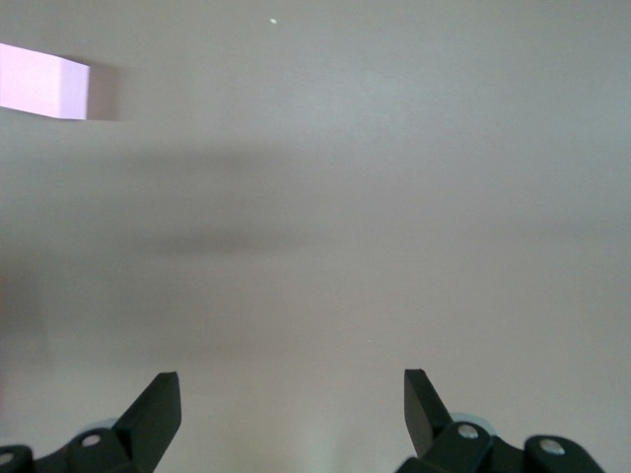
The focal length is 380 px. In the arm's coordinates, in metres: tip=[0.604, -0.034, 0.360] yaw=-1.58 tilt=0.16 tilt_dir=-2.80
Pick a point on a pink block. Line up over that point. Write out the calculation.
Pink block: at (42, 84)
Spot straight below the gripper: (291, 211)
Error right in the image ~ -0.255 m
Error up in the image ~ 0.154 m
Image right, in the arm's axes = (cos(yaw), sin(yaw)) = (cos(-1.58), sin(-1.58)) = (-0.009, -1.000)
Image up, in the arm's axes = (-sin(yaw), cos(yaw)) = (1.000, -0.009)
Move = error right * image right + error up * image up = -0.255 * (-0.009, -1.000) + 0.154 * (1.000, -0.009) = (0.156, 0.254) m
Goal = tip + move = (0.604, -0.034) + (0.156, 0.254) = (0.760, 0.220) m
Length of the move = sqrt(0.156**2 + 0.254**2) = 0.298 m
Lined up already (within 0.02 m)? 0.298 >= 0.02, so no
